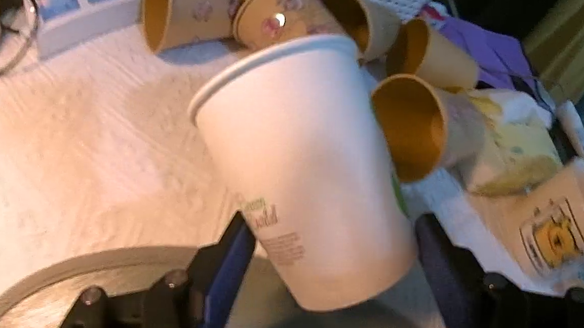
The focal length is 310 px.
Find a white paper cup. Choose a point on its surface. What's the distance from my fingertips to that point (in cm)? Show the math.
Where the fingertips would meet: at (332, 222), depth ~ 13.1 cm
White paper cup: at (288, 127), depth ~ 8.8 cm
Ahead = object depth - fingertip depth = 8.8 - 13.1 = -4.3 cm
Right of the fingertips ~ -1.2 cm
Down from the fingertips ~ -3.9 cm
Straight-line distance = sqrt(ahead**2 + right**2 + down**2) = sqrt((-4.3)**2 + (-1.2)**2 + (-3.9)**2) = 5.9 cm
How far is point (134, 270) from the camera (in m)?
0.115
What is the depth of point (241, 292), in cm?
13.3
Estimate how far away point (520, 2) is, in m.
0.736
